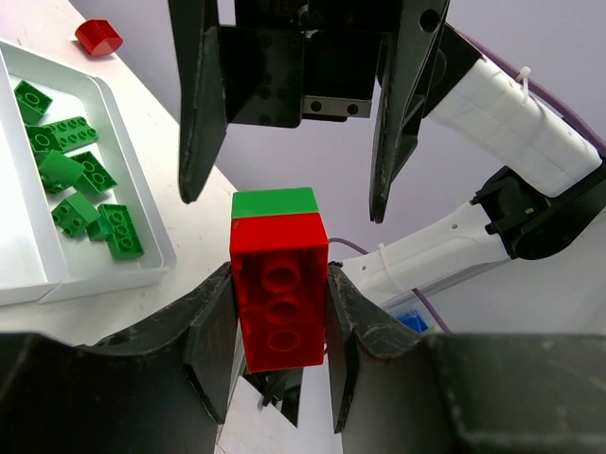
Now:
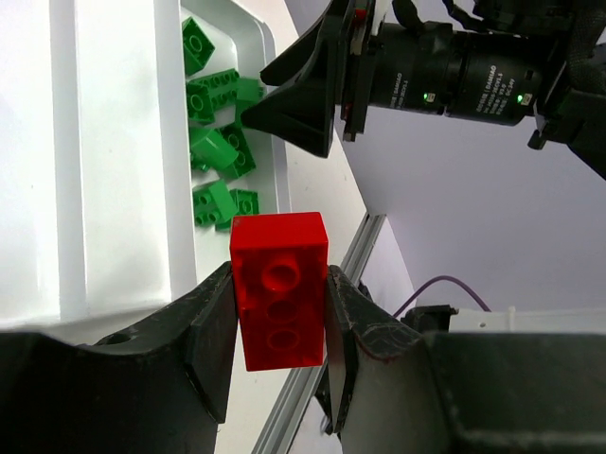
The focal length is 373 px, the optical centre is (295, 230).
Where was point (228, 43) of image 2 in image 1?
[70, 98]
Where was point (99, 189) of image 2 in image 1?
out of view
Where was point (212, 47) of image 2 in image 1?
[50, 100]
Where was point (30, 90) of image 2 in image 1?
out of view
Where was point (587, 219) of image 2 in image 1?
[434, 165]
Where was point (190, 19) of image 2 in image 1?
[22, 81]
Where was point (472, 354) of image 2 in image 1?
on the gripper
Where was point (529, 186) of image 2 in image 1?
hidden
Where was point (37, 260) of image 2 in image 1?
out of view
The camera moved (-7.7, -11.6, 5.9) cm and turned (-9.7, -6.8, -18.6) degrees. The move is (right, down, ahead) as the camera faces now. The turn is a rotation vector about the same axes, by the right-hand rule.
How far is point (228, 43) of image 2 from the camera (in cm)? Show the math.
In image 1: (70, 98)
Lens distortion: small
Without the rotation = (70, 98) rotated by (9.7, 6.8, 18.6) degrees = (173, -30)
Shift in y = -30 - 43 = -73 px
Pixels from centre = -30 - 230 = -260 px
Depth = (focal length * move down - pixels from centre * move ahead) / shift = (373 * (-11.6) - (-260) * 5.9) / (-73) = (-4326.8 - (-1534)) / (-73) = -2792.8 / (-73) = 38.3 cm
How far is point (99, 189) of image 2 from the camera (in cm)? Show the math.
In image 1: out of view, so can't triangulate
Depth by eye ≈ 25.2 cm
